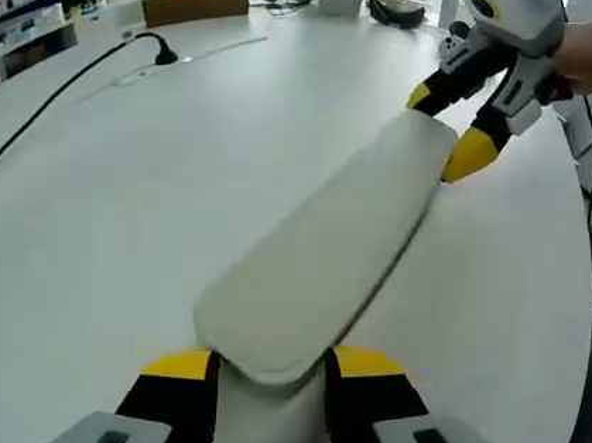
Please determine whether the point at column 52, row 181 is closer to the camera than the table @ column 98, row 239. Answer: nope
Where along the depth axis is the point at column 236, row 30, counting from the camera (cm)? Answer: Maybe 54.7 centimetres.
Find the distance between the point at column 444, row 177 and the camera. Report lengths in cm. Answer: Estimated at 21.2 centimetres.
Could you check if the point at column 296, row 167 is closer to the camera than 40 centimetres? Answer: yep
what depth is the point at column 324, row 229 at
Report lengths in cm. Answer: About 13.3 centimetres.
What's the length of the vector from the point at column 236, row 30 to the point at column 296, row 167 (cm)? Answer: That's roughly 51.3 centimetres.
